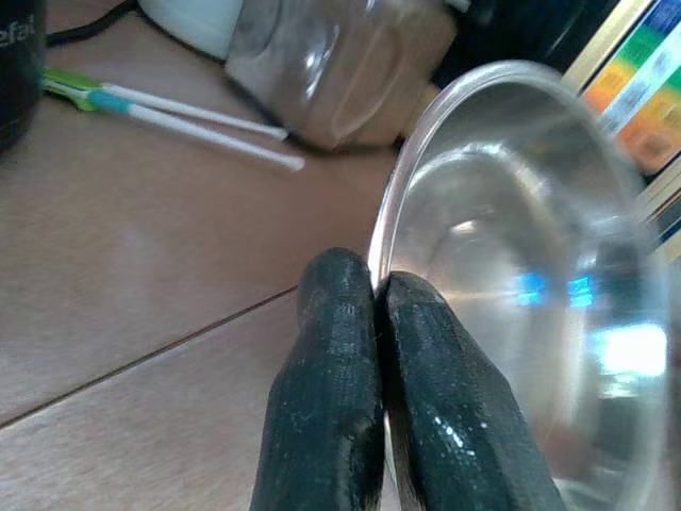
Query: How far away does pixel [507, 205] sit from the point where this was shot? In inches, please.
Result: 7.3 in
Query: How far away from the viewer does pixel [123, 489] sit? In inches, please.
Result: 4.2 in
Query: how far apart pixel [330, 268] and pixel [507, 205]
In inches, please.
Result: 4.9 in
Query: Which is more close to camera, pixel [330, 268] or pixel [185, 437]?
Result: pixel [330, 268]
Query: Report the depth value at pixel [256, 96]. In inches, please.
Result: 11.4 in
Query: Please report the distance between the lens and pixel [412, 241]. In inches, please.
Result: 6.0 in
